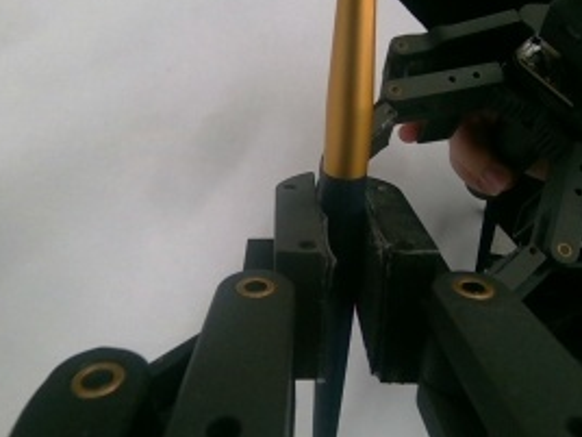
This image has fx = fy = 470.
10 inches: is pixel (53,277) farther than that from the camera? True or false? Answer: false
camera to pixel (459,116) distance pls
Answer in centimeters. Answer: approximately 20.5 centimeters
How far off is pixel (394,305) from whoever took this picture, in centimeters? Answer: approximately 8.0 centimeters
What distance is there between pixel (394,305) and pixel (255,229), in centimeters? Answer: approximately 15.8 centimeters
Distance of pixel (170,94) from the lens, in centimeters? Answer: approximately 23.9 centimeters
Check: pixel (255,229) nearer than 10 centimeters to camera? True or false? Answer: false
